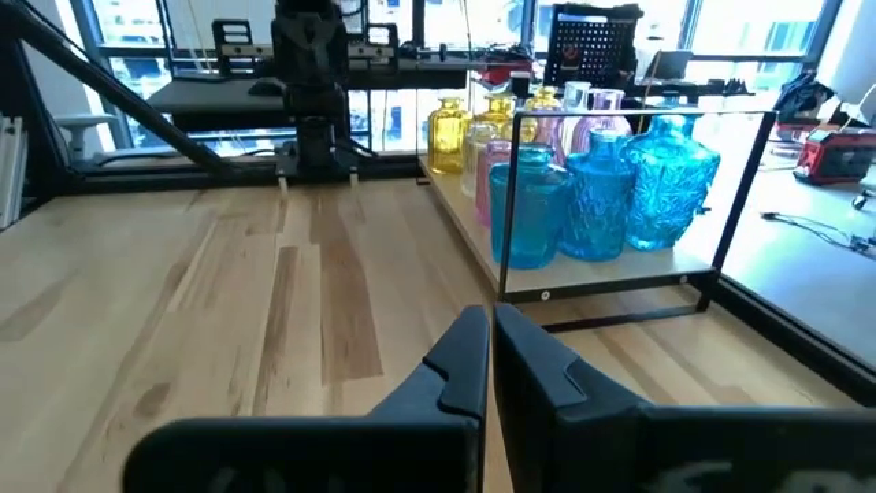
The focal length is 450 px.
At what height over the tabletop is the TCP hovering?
0.167m
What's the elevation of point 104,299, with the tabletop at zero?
0.000m
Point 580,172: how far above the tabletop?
0.125m
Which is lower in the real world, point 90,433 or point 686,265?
Point 90,433
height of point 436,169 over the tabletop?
0.047m
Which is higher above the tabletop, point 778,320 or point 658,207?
Point 658,207
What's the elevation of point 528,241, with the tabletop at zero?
0.073m
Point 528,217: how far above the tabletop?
0.095m
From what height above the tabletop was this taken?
0.233m
